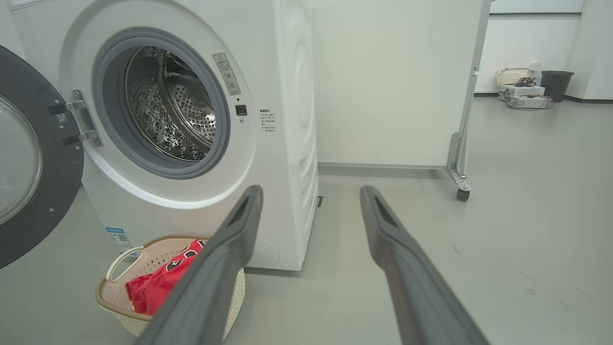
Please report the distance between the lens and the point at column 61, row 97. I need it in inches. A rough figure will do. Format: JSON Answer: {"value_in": 21}
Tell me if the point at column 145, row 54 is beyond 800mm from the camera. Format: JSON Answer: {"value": false}
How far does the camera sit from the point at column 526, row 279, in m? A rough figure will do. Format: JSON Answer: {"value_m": 0.64}
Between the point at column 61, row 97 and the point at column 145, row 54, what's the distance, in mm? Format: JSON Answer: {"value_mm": 207}
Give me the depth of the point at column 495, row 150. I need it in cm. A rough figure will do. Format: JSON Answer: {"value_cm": 150}
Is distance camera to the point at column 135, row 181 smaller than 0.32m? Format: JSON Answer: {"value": false}
